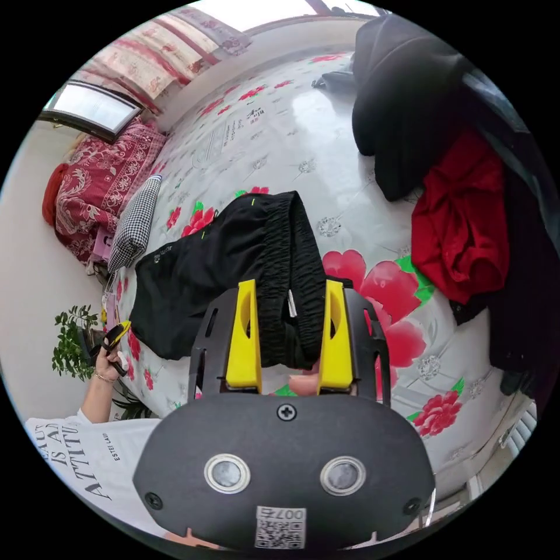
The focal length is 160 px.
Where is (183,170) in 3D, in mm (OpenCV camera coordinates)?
(-413, -493, 527)

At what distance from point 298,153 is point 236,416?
1.352ft

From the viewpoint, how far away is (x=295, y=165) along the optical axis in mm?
283

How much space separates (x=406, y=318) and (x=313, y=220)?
0.202 m

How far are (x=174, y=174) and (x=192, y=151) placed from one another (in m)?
0.137

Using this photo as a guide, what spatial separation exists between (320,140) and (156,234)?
642 millimetres

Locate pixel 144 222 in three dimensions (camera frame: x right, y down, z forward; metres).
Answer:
(-0.577, -0.268, 0.524)

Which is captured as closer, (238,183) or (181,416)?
(181,416)

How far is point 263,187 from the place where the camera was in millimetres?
309

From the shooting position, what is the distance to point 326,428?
3.8 centimetres

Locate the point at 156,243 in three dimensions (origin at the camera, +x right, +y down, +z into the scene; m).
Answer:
(-0.471, -0.160, 0.507)

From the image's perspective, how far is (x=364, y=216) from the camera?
21.6cm

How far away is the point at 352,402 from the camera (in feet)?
0.142

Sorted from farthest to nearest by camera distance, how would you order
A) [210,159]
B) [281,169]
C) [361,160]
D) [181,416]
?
[210,159] > [281,169] > [361,160] > [181,416]

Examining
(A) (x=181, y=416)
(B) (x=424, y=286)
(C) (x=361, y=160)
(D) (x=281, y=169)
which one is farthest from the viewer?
(D) (x=281, y=169)

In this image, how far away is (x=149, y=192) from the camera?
55.2 centimetres

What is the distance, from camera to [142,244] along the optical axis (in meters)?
0.519

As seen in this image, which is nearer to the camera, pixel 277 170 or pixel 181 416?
pixel 181 416

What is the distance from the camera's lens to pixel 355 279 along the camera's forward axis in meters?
0.213

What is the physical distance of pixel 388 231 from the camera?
7.81 inches

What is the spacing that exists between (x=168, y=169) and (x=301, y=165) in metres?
0.839

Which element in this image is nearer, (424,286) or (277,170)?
(424,286)

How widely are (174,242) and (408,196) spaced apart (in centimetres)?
54.9
